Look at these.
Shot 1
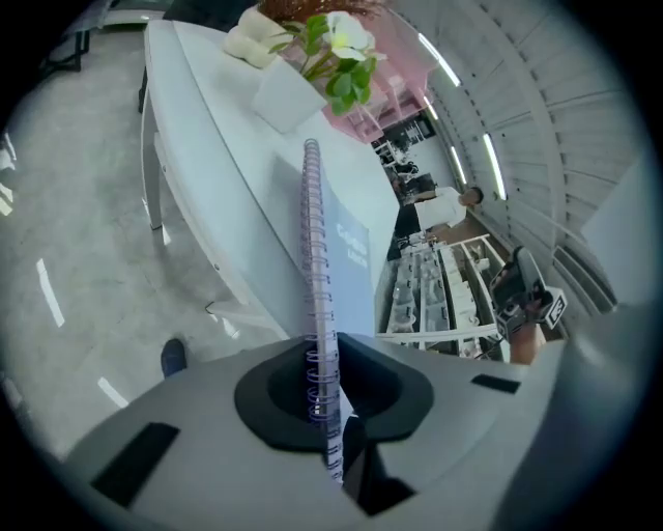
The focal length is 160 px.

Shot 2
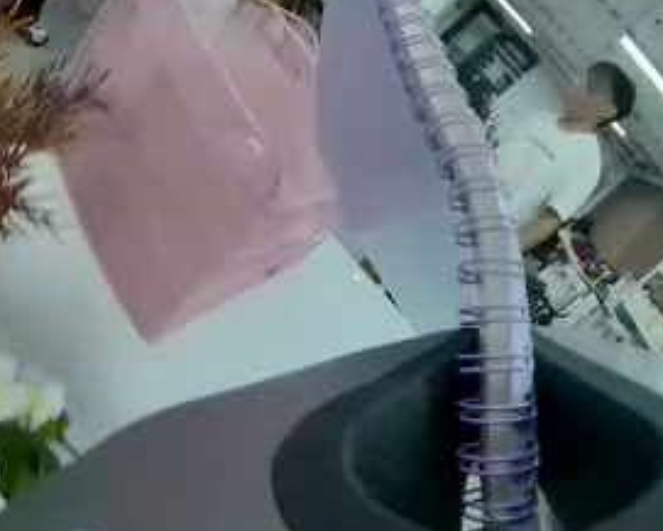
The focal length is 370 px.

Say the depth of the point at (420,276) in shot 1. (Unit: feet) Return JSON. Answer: {"value_ft": 7.5}
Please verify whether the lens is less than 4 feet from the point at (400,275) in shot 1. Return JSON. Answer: {"value": false}
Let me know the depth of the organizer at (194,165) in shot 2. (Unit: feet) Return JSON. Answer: {"value_ft": 1.1}
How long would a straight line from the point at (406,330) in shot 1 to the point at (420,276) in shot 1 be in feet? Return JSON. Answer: {"value_ft": 3.3}
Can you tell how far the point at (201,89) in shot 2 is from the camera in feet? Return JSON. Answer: {"value_ft": 1.1}
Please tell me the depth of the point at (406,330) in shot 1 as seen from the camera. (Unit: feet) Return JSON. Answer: {"value_ft": 5.5}
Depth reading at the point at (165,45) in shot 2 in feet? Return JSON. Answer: {"value_ft": 1.1}
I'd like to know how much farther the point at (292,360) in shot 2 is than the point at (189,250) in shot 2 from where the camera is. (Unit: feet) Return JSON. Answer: {"value_ft": 0.7}
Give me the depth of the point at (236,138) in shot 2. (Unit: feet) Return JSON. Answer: {"value_ft": 1.1}
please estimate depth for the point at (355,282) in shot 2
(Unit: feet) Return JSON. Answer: {"value_ft": 2.6}
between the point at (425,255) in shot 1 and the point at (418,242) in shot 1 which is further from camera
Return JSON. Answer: {"value": "point at (418,242) in shot 1"}
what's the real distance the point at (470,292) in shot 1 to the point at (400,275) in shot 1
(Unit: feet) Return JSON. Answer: {"value_ft": 3.6}
